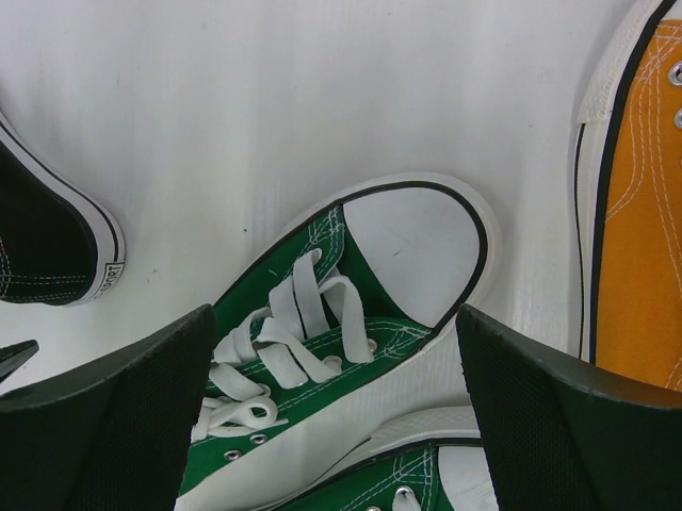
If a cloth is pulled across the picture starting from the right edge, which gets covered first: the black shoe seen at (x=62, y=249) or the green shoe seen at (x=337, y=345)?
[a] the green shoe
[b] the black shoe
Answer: a
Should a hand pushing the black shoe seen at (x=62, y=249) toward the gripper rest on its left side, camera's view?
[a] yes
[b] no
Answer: a
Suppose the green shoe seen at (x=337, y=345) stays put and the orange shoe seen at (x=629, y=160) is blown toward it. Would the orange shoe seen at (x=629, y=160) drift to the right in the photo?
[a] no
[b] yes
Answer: a
